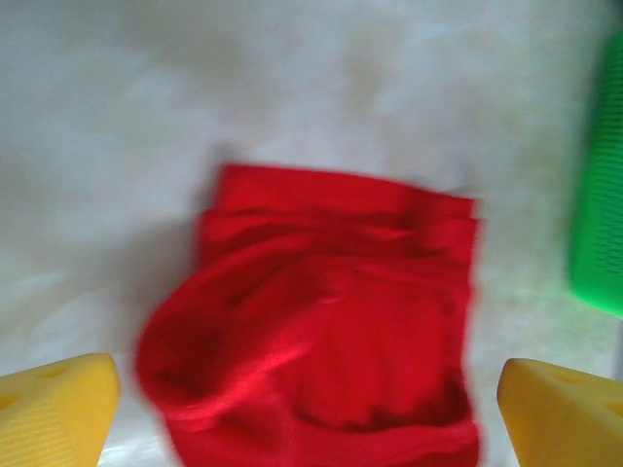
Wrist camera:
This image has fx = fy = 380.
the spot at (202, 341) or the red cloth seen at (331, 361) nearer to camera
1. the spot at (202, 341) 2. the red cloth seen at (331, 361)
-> 1.
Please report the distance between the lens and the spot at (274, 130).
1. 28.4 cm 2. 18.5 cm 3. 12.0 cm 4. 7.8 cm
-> 2.
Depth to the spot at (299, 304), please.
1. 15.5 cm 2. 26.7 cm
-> 1.
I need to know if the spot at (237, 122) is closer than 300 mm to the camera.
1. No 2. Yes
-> 2.
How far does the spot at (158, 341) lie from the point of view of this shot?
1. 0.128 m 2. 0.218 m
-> 1.
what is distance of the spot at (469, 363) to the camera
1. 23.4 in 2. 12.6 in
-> 2.
